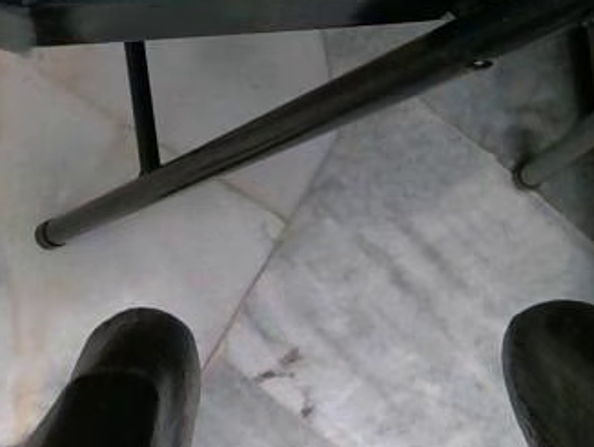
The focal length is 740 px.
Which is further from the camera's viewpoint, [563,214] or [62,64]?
[563,214]

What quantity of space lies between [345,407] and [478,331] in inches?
5.97

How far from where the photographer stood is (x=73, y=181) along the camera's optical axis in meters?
0.654

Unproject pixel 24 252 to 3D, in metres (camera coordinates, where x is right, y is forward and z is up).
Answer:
(-0.242, 0.638, -0.026)

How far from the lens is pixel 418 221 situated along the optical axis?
2.375 ft

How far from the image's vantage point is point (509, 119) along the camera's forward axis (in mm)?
756

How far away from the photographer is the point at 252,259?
0.685 m

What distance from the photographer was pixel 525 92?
76.3 cm

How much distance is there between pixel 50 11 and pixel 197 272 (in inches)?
16.80

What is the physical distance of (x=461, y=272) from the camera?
2.384ft

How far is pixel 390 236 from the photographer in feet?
2.349

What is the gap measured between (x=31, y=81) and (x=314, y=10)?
1.440 feet

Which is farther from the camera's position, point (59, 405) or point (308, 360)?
point (308, 360)

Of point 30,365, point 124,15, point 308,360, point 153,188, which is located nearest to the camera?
point 124,15

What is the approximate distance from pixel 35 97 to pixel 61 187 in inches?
3.27

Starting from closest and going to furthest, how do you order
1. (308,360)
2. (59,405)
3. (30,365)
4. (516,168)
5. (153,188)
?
1. (59,405)
2. (153,188)
3. (30,365)
4. (308,360)
5. (516,168)

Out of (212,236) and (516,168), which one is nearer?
(212,236)

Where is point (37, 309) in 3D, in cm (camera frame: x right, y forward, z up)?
(-23.0, 63.4, -7.6)

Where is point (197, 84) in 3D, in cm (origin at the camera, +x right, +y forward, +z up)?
(-9.2, 68.8, 12.7)

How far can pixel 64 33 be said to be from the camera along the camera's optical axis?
10.97 inches

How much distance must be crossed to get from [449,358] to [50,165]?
416 mm

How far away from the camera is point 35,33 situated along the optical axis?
0.906 feet

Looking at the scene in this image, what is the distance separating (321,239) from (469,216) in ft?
0.494
